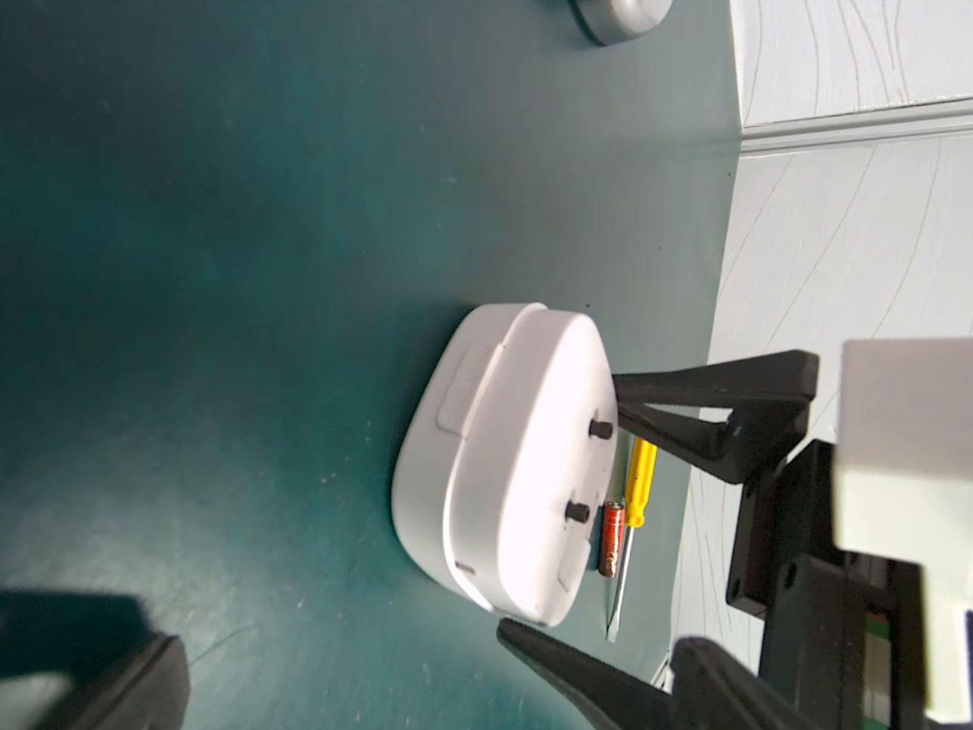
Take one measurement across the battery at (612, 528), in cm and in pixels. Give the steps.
Real size ≈ 4.9 cm
Edge pixels: (608, 577), (615, 502)
Apparent size = √((615 − 608)² + (577 − 502)²) = 75 px
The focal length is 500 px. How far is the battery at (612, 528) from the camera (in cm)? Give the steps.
Distance = focal length × real size ÷ apparent size = 500 × 4.9 ÷ 75 = 32.7 cm
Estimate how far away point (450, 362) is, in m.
0.15
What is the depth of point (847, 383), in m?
0.12
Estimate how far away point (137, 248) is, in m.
0.08
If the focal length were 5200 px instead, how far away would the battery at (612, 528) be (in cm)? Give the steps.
Distance = focal length × real size ÷ apparent size = 5200 × 4.9 ÷ 75 = 339.7 cm
